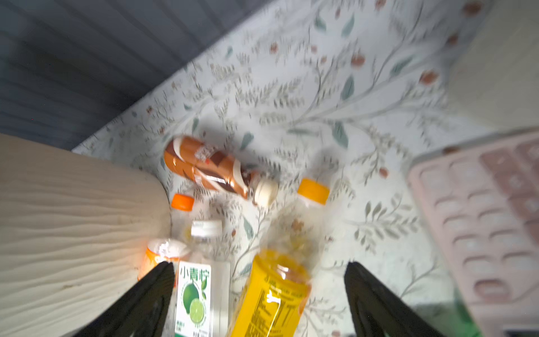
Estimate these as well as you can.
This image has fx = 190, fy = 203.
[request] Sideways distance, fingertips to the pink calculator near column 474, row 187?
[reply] I'd say 0.173 meters right.
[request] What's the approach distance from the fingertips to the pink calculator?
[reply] Approx. 0.063 meters.
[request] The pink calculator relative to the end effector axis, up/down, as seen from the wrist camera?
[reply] Around 0.005 meters up, I think.
